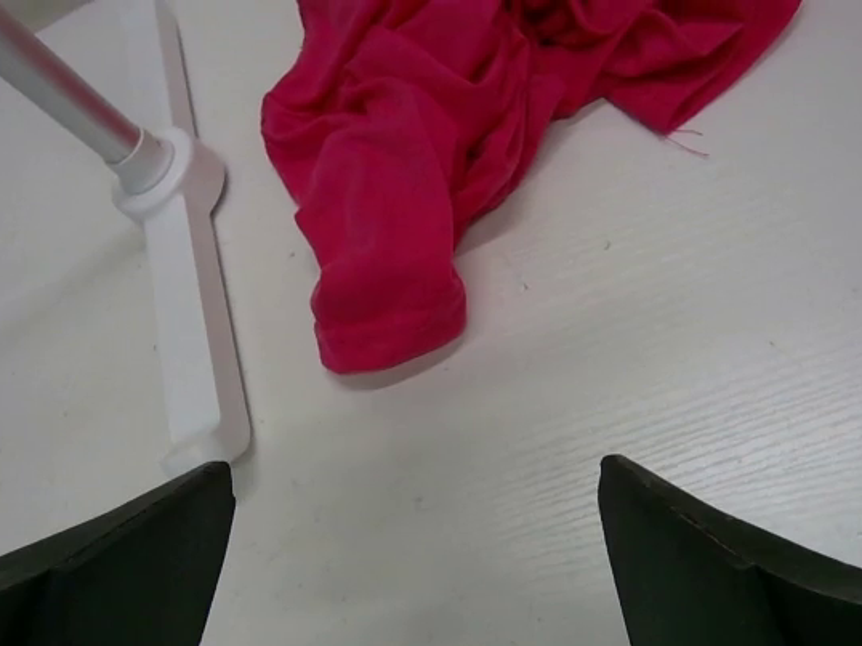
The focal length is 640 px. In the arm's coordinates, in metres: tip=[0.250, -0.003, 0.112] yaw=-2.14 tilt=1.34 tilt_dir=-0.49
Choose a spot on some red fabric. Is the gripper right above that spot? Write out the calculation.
Red fabric: pixel (407, 119)
Going straight down, the gripper lands at: (511, 546)
Error right in the image ≈ -0.017 m
Error up in the image ≈ 0.160 m
Image right, in the arm's axes = (cos(yaw), sin(yaw)) = (cos(-2.14), sin(-2.14)) = (-0.539, -0.842)
Image up, in the arm's axes = (-sin(yaw), cos(yaw)) = (0.842, -0.539)
Move = error right × image right + error up × image up = -0.017 × (-0.539, -0.842) + 0.160 × (0.842, -0.539) = (0.144, -0.072) m
Goal = tip + move = (0.250, -0.003) + (0.144, -0.072) = (0.394, -0.075) m
Distance to move = √(0.144² + (-0.072)²) = 0.161 m
Lined up (within 0.02 m)? 0.161 ≥ 0.02, so no
